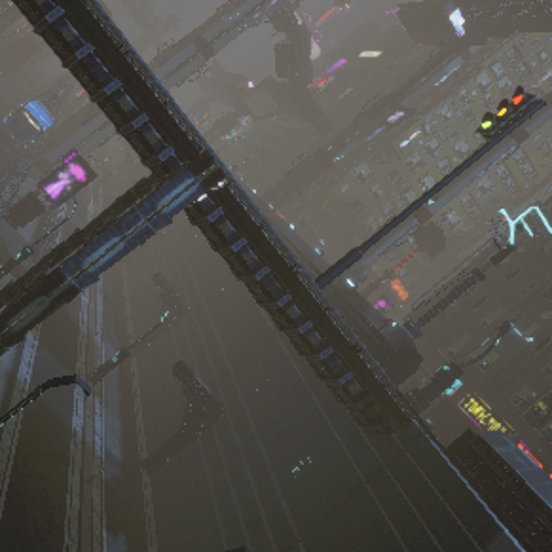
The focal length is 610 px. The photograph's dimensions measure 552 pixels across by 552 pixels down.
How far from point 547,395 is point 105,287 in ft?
101

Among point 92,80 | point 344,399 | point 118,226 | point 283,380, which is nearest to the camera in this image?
point 92,80

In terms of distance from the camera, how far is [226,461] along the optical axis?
1185 inches

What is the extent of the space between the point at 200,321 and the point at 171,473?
1138 cm

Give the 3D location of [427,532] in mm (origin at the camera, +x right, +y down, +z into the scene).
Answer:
(4659, 7725, 21633)

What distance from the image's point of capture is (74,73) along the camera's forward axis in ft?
57.8

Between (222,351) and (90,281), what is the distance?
18006mm

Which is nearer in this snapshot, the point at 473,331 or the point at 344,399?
the point at 344,399

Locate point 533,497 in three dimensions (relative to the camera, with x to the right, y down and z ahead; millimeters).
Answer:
(7774, 6437, 20988)

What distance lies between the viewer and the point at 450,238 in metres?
80.3

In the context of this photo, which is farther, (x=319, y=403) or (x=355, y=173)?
(x=355, y=173)

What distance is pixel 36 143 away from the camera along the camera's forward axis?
54208mm

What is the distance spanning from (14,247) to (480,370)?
2841 centimetres

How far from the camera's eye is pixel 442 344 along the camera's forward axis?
4365 cm

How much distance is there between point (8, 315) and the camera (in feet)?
63.1

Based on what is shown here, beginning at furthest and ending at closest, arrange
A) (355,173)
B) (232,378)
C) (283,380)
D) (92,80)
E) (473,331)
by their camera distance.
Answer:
(355,173), (473,331), (232,378), (283,380), (92,80)

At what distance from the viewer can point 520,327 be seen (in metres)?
38.9

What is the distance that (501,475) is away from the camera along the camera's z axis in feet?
72.6

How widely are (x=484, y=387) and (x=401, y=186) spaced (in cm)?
4177

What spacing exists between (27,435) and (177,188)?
1191 cm

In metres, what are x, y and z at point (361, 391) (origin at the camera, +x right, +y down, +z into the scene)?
(3.03, 3.96, 24.04)

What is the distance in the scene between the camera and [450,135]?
7499cm

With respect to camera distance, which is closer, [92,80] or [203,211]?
[92,80]
